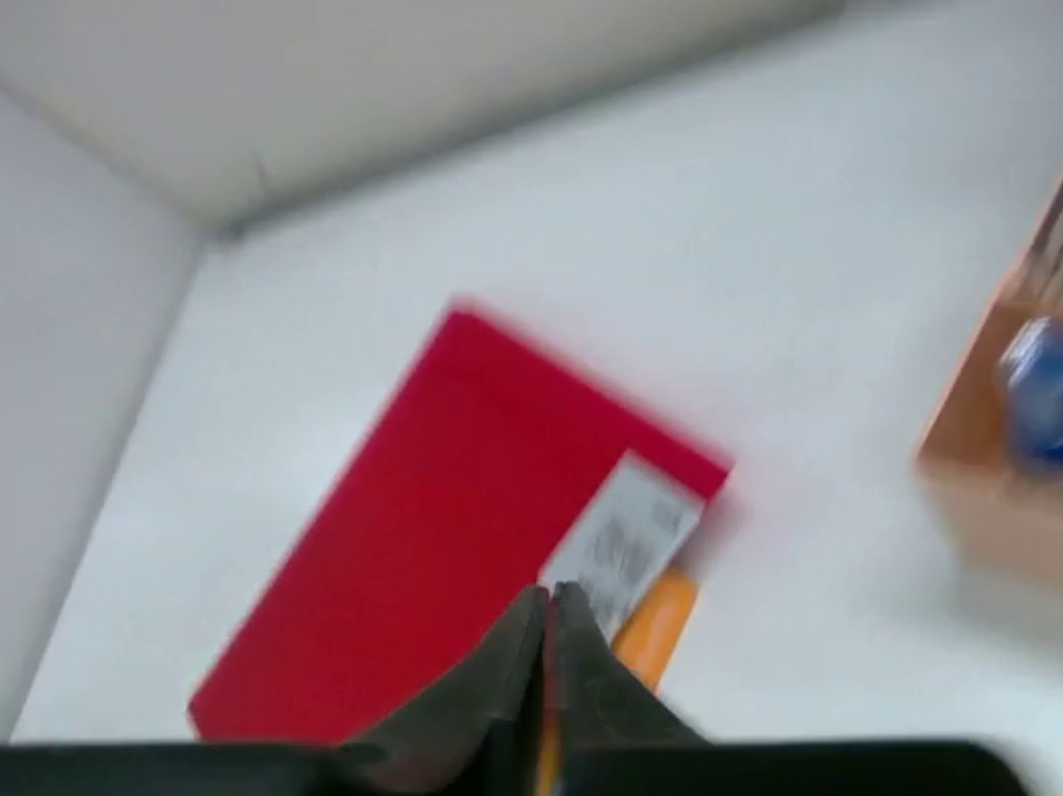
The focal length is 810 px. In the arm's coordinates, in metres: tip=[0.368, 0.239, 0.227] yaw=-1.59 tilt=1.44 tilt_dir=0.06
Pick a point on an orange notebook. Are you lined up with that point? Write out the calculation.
Orange notebook: pixel (653, 619)
Where the gripper would land if lowered vertically: (855, 785)
Offset right in the image ≈ -0.070 m
Offset up in the image ≈ 0.077 m
Image right, in the arm's axes = (cos(yaw), sin(yaw)) = (cos(-1.59), sin(-1.59)) = (-0.019, -1.000)
Image up, in the arm's axes = (-sin(yaw), cos(yaw)) = (1.000, -0.019)
Move = offset right × image right + offset up × image up = -0.070 × (-0.019, -1.000) + 0.077 × (1.000, -0.019) = (0.078, 0.069) m
Goal = tip + move = (0.368, 0.239) + (0.078, 0.069) = (0.446, 0.308) m
Distance to move = √(0.078² + 0.069²) = 0.104 m
Lined up (within 0.02 m)? 0.104 ≥ 0.02, so no
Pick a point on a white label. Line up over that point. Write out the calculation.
White label: pixel (619, 541)
Where the gripper would land if lowered vertically: (855, 785)
Offset right in the image ≈ -0.075 m
Offset up in the image ≈ 0.107 m
Image right, in the arm's axes = (cos(yaw), sin(yaw)) = (cos(-1.59), sin(-1.59)) = (-0.019, -1.000)
Image up, in the arm's axes = (-sin(yaw), cos(yaw)) = (1.000, -0.019)
Move = offset right × image right + offset up × image up = -0.075 × (-0.019, -1.000) + 0.107 × (1.000, -0.019) = (0.108, 0.073) m
Goal = tip + move = (0.368, 0.239) + (0.108, 0.073) = (0.476, 0.312) m
Distance to move = √(0.108² + 0.073²) = 0.130 m
Lined up to begin with (within 0.02 m)? 0.130 ≥ 0.02, so no
